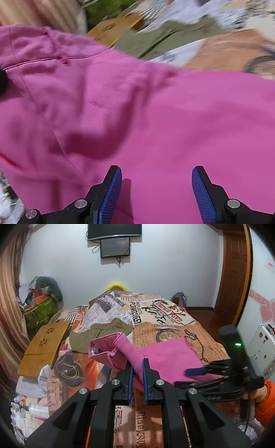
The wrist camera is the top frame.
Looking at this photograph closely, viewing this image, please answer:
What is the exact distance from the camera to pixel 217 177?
0.105m

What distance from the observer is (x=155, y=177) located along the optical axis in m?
0.118

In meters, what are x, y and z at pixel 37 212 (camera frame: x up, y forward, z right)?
(-0.046, 0.064, -0.051)

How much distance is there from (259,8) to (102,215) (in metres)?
0.623

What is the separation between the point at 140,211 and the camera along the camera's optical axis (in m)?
0.101

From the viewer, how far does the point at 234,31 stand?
0.273m

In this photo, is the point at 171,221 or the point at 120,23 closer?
the point at 171,221

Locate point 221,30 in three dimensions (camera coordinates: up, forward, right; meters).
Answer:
(0.192, 0.334, 0.185)

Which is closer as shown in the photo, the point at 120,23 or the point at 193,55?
the point at 193,55

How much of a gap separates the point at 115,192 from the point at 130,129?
0.224 ft

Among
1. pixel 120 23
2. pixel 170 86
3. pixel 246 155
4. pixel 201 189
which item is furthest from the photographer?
pixel 120 23

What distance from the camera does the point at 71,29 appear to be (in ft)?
4.954

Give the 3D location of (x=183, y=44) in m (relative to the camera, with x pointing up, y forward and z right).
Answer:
(0.173, 0.405, 0.111)

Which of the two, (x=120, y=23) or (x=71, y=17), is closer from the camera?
(x=120, y=23)

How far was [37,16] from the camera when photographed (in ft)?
4.192

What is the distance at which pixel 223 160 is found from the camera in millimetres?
113

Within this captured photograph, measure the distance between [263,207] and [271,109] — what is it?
0.092 metres

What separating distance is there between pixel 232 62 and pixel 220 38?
0.213 ft

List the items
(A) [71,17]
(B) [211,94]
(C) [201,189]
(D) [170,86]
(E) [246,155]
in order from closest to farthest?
(C) [201,189]
(E) [246,155]
(B) [211,94]
(D) [170,86]
(A) [71,17]

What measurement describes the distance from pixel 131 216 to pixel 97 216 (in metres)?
0.042

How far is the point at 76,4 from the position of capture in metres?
1.465

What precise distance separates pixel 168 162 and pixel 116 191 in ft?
0.161

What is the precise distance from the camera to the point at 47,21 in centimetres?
135.6
